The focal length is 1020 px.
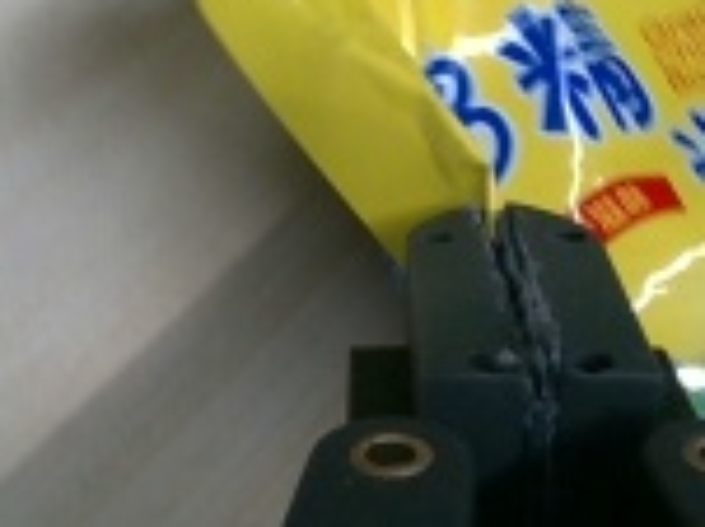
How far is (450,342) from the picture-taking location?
8.2cm

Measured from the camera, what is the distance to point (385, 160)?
10.7 centimetres

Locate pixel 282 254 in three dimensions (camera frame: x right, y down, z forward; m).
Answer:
(-0.009, -0.001, 0.135)

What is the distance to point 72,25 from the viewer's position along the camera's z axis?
0.139 metres

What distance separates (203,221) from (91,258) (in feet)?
0.050

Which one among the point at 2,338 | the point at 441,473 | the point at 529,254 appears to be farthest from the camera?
the point at 2,338

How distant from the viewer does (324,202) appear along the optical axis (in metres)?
0.140

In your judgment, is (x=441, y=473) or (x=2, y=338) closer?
(x=441, y=473)

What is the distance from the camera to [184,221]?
13.3 centimetres

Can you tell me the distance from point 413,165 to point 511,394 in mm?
36

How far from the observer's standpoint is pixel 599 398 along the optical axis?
0.078 metres

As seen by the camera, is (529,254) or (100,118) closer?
(529,254)

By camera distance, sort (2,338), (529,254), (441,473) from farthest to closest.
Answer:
(2,338)
(529,254)
(441,473)

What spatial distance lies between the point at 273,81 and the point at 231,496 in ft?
0.161

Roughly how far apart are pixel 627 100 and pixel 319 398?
52 mm

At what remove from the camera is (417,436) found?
7.3 cm

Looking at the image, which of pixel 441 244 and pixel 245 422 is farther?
pixel 245 422

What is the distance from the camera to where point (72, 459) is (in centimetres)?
11.7

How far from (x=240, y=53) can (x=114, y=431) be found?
0.152 ft

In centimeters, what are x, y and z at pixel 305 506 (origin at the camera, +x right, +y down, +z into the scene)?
(-0.3, 1.6, 6.6)

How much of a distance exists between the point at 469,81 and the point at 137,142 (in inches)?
1.92

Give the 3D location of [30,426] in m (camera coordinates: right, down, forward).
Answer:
(-0.036, 0.018, 0.117)

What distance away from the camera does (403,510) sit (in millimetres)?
65
